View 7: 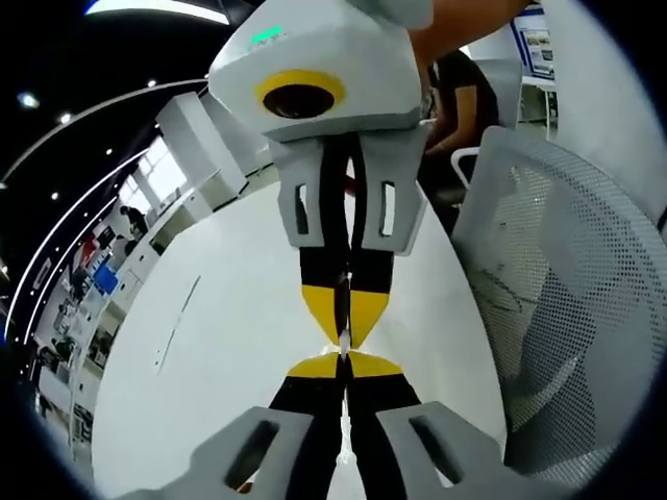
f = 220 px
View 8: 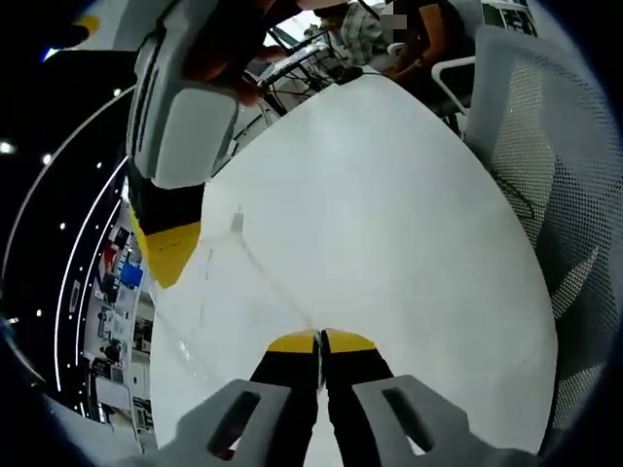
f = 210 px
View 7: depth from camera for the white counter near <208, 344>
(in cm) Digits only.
31.9

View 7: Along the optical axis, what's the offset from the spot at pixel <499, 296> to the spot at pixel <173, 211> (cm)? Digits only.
217.0

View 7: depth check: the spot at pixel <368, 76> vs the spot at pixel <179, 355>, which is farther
spot at pixel <179, 355>

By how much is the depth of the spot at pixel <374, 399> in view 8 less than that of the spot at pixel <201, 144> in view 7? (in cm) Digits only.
321.4

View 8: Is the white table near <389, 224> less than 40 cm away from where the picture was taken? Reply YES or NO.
YES

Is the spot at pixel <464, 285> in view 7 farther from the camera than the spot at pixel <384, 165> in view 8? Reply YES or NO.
NO

